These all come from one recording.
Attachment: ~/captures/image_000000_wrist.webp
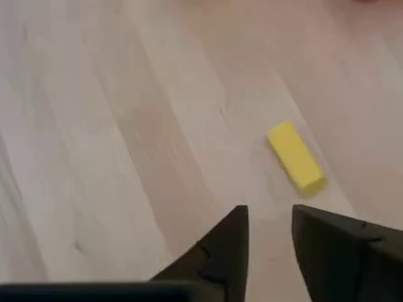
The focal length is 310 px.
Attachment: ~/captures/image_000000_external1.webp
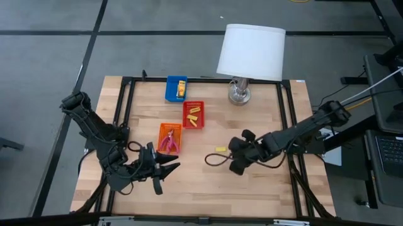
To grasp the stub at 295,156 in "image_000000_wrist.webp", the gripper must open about 2.4 cm.
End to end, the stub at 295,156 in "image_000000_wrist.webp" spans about 6.1 cm.
